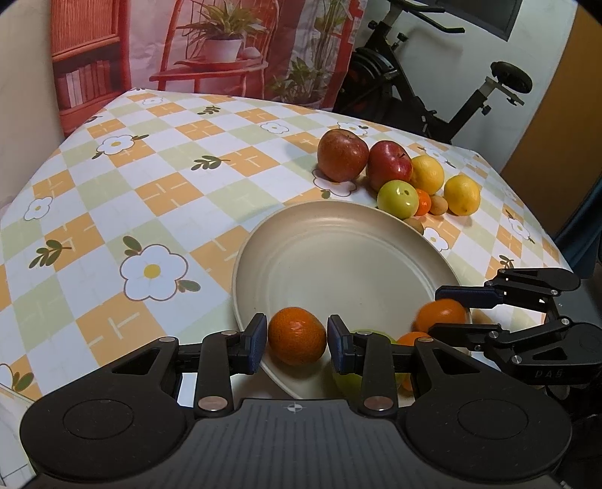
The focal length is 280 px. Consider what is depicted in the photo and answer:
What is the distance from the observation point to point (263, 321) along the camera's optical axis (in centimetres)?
14.1

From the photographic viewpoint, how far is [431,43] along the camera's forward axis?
3.454 ft

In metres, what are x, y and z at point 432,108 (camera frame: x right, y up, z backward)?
(0.743, 0.789, -1.245)

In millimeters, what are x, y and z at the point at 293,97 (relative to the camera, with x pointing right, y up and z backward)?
(-8, 671, -1076)

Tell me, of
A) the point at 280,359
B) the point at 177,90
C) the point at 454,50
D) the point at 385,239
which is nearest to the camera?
the point at 280,359

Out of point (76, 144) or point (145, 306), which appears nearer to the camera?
point (145, 306)

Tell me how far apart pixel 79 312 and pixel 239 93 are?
94.0 cm

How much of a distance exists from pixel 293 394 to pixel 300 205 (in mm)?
155

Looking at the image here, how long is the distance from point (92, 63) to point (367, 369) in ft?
2.656

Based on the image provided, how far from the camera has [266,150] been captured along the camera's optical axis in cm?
34.6

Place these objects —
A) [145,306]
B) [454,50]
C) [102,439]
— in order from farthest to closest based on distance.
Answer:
1. [454,50]
2. [145,306]
3. [102,439]

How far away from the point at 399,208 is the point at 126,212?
0.270 metres

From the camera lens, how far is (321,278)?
0.723 ft

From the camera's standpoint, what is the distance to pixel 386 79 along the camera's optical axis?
109.7 cm

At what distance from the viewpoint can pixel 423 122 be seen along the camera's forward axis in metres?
1.058

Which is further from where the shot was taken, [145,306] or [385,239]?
[385,239]

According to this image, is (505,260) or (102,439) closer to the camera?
(102,439)

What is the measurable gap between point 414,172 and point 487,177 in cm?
32.4

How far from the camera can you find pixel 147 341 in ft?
0.537

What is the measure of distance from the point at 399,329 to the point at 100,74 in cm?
81.7

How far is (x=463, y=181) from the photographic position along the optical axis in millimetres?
318

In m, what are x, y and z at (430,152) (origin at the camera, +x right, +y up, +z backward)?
(0.266, 0.199, -0.482)

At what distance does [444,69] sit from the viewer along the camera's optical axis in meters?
1.085
